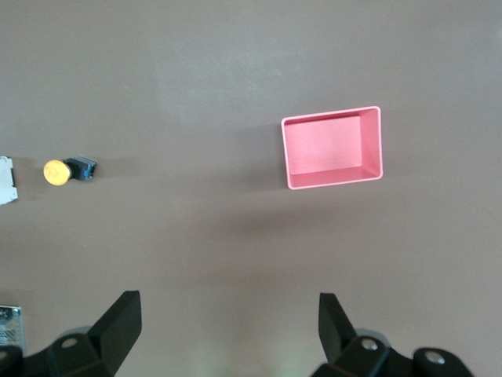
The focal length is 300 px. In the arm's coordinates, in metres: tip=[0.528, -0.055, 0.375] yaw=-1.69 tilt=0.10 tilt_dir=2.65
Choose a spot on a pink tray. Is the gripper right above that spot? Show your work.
Pink tray: pixel (332, 148)
Going straight down, the gripper lands at: (252, 179)
Gap right in the image ≈ 0.138 m
Gap up in the image ≈ 0.053 m
Image right, in the arm's axes = (cos(yaw), sin(yaw)) = (cos(-1.69), sin(-1.69)) = (-0.119, -0.993)
Image up, in the arm's axes = (-sin(yaw), cos(yaw)) = (0.993, -0.119)
Move = gap right * image right + gap up * image up = 0.138 * (-0.119, -0.993) + 0.053 * (0.993, -0.119) = (0.036, -0.143) m
New position = tip + move = (0.528, -0.055) + (0.036, -0.143) = (0.564, -0.198) m
Length of the move = sqrt(0.036^2 + (-0.143)^2) = 0.147 m
Lined up (within 0.02 m)? 0.147 >= 0.02, so no
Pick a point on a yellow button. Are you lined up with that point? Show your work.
Yellow button: pixel (56, 170)
Going straight down, the gripper lands at: (252, 179)
Gap right in the image ≈ -0.295 m
Gap up in the image ≈ 0.029 m
Image right, in the arm's axes = (cos(yaw), sin(yaw)) = (cos(-1.69), sin(-1.69)) = (-0.119, -0.993)
Image up, in the arm's axes = (-sin(yaw), cos(yaw)) = (0.993, -0.119)
Move = gap right * image right + gap up * image up = -0.295 * (-0.119, -0.993) + 0.029 * (0.993, -0.119) = (0.064, 0.289) m
New position = tip + move = (0.528, -0.055) + (0.064, 0.289) = (0.592, 0.234) m
Length of the move = sqrt(0.064^2 + 0.289^2) = 0.296 m
Lined up (within 0.02 m)? 0.296 >= 0.02, so no
